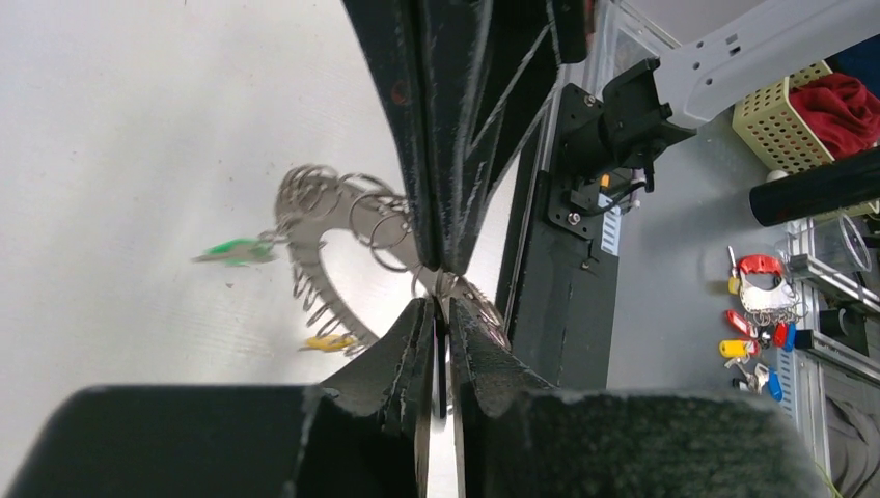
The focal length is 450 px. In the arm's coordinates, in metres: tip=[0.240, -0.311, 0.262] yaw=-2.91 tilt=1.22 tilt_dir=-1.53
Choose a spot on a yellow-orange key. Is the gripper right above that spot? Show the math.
Yellow-orange key: pixel (330, 342)
Spot straight below the gripper: (304, 354)
Gap right in the picture ≈ 0.020 m
Gap up in the picture ≈ 0.010 m
Picture right, in the arm's axes = (cos(yaw), sin(yaw)) = (cos(-2.91), sin(-2.91)) = (-0.973, -0.230)
Picture up, in the arm's axes = (-sin(yaw), cos(yaw)) = (0.230, -0.973)
Move = gap right × picture right + gap up × picture up = 0.020 × (-0.973, -0.230) + 0.010 × (0.230, -0.973) = (-0.017, -0.014) m
Goal = tip + move = (0.240, -0.311) + (-0.017, -0.014) = (0.223, -0.325) m
Distance to move = √((-0.017)² + (-0.014)²) = 0.022 m
Lined up (within 0.02 m)? 0.022 ≥ 0.02, so no
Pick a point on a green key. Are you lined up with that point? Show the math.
Green key: pixel (239, 251)
Spot straight below the gripper: (304, 354)
Gap right in the picture ≈ -0.056 m
Gap up in the picture ≈ 0.075 m
Picture right, in the arm's axes = (cos(yaw), sin(yaw)) = (cos(-2.91), sin(-2.91)) = (-0.973, -0.230)
Picture up, in the arm's axes = (-sin(yaw), cos(yaw)) = (0.230, -0.973)
Move = gap right × picture right + gap up × picture up = -0.056 × (-0.973, -0.230) + 0.075 × (0.230, -0.973) = (0.072, -0.060) m
Goal = tip + move = (0.240, -0.311) + (0.072, -0.060) = (0.312, -0.371) m
Distance to move = √(0.072² + (-0.060)²) = 0.094 m
Lined up (within 0.02 m)? 0.094 ≥ 0.02, so no
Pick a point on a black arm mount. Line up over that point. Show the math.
Black arm mount: pixel (567, 197)
Spot straight below the gripper: (304, 354)
Gap right in the picture ≈ 0.274 m
Gap up in the picture ≈ 0.185 m
Picture right, in the arm's axes = (cos(yaw), sin(yaw)) = (cos(-2.91), sin(-2.91)) = (-0.973, -0.230)
Picture up, in the arm's axes = (-sin(yaw), cos(yaw)) = (0.230, -0.973)
Move = gap right × picture right + gap up × picture up = 0.274 × (-0.973, -0.230) + 0.185 × (0.230, -0.973) = (-0.224, -0.243) m
Goal = tip + move = (0.240, -0.311) + (-0.224, -0.243) = (0.016, -0.554) m
Distance to move = √((-0.224)² + (-0.243)²) = 0.330 m
Lined up before moving (within 0.02 m)? 0.330 ≥ 0.02, so no
